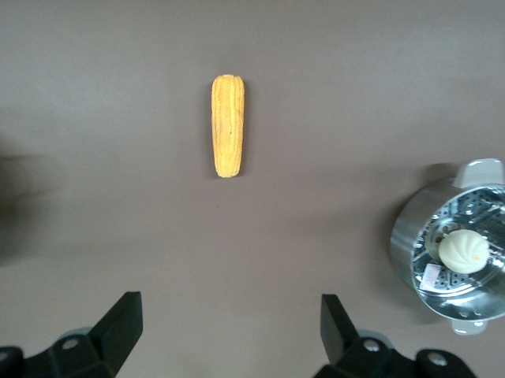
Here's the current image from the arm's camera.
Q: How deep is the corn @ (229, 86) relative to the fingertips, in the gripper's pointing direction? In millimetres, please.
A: 302
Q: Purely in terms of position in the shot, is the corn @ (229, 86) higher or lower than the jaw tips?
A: higher
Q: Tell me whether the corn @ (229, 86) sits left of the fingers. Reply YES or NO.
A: YES
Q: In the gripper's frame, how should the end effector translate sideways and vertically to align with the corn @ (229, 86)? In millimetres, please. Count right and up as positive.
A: (-23, 177)
